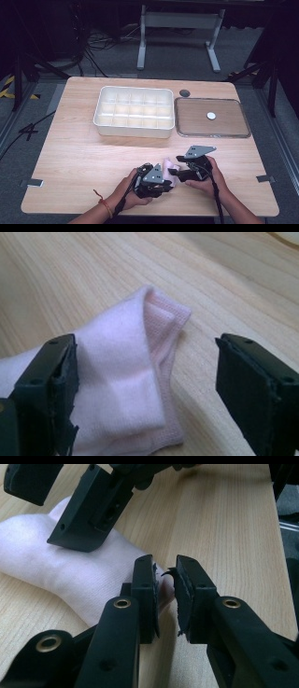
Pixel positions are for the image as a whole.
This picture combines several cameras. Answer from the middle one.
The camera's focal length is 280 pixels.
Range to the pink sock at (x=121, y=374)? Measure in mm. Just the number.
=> 113
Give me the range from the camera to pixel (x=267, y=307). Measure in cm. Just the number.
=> 14.8
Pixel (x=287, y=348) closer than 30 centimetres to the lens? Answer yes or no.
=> Yes
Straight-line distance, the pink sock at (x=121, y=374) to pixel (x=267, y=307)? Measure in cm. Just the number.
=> 8.5
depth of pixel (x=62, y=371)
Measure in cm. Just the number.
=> 7.6
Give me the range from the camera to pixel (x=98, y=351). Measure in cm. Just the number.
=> 9.6
